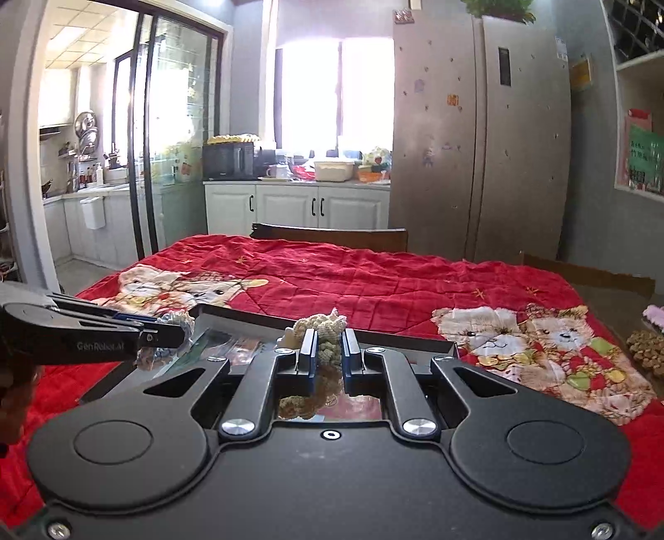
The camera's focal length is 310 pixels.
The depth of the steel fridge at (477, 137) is 1.2 metres.
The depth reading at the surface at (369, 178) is 1.9 metres.
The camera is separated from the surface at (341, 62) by 2.0 metres.
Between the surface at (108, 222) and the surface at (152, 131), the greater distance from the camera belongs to the surface at (108, 222).
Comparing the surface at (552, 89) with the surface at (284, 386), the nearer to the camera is the surface at (284, 386).
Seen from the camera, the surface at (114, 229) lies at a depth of 2.3 metres.
